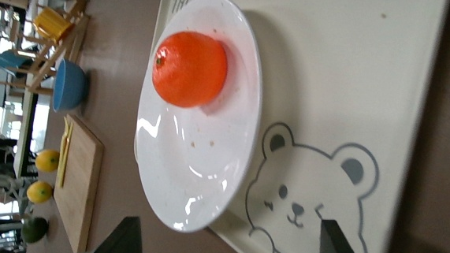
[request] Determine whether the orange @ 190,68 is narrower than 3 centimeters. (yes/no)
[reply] No.
